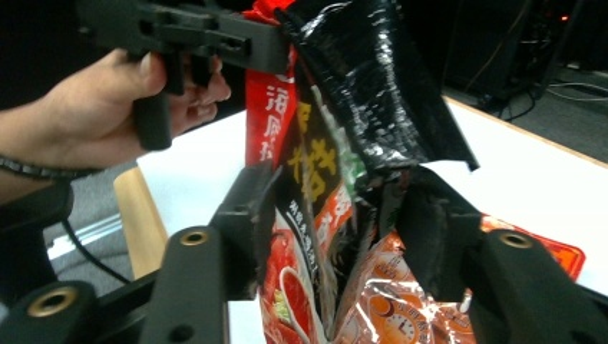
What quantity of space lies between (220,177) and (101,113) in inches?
10.04

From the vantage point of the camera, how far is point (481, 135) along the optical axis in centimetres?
46.8

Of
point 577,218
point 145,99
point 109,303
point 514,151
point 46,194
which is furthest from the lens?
point 514,151

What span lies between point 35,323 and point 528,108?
1.96 metres

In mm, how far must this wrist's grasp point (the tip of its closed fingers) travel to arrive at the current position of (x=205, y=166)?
400

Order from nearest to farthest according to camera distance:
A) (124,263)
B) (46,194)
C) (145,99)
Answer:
(145,99), (46,194), (124,263)

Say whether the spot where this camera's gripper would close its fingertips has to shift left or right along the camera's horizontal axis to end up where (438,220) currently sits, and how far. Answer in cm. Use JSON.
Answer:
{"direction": "right", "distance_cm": 2.4}

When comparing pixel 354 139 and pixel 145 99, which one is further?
pixel 145 99

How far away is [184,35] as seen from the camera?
6.41 inches

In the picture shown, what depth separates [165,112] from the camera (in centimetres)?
21.9

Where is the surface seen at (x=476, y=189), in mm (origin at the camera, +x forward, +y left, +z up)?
(389, -219, -22)

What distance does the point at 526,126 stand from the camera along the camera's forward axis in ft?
4.80

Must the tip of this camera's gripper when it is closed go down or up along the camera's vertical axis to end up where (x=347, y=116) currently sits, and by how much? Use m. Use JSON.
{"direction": "up", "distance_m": 0.021}

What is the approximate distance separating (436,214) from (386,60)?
1.56 inches

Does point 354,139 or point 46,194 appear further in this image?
point 46,194

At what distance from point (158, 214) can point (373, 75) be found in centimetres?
41.5

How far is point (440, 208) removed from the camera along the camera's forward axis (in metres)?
0.08

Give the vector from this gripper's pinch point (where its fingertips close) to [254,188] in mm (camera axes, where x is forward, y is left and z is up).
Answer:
(-26, 22, 4)

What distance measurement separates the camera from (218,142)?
20.61 inches

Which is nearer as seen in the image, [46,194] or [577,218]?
[577,218]

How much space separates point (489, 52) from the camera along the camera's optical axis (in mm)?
1357

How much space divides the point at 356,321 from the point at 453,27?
1.47m

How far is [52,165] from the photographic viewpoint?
240 mm

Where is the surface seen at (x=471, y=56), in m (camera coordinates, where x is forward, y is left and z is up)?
(1.405, -0.765, 0.528)

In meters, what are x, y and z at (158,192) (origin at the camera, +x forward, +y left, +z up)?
(0.447, 0.208, -0.029)

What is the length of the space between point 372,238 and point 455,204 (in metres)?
0.02

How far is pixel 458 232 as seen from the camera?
0.243 feet
